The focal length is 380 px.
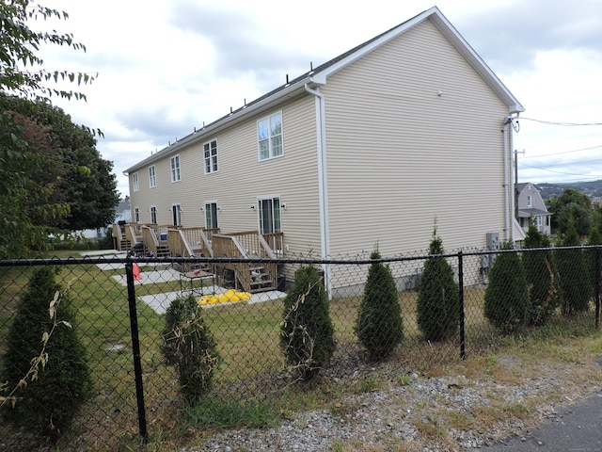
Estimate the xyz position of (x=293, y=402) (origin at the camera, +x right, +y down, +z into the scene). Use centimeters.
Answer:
(-6, 142, 308)

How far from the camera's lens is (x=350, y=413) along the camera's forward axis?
2.90 meters

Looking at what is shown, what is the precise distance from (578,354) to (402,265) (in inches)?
268

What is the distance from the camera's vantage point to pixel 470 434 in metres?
2.69

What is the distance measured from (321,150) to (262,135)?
290 cm

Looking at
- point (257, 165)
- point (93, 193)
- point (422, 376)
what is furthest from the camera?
point (93, 193)

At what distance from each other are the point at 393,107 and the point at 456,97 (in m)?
2.66

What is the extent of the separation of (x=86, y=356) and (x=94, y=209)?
1054 inches

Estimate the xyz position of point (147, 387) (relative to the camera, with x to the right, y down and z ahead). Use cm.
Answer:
(-144, 151, 357)

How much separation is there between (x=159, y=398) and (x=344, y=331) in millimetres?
2701

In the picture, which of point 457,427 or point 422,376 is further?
point 422,376

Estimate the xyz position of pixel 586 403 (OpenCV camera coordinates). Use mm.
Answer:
(2369, 1471, 3172)

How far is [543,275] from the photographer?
17.3ft

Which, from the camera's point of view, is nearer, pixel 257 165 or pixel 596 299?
pixel 596 299

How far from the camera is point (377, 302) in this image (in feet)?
12.9

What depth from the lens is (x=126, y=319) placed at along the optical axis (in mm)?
7320

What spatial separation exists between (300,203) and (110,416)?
772 cm

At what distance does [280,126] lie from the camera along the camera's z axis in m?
10.8

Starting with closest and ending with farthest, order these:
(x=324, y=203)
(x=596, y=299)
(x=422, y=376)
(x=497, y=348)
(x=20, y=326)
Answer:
(x=20, y=326), (x=422, y=376), (x=497, y=348), (x=596, y=299), (x=324, y=203)

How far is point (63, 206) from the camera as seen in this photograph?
3949mm

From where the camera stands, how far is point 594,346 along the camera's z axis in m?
4.45

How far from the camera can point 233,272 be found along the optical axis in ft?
35.5

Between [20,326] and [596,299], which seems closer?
[20,326]
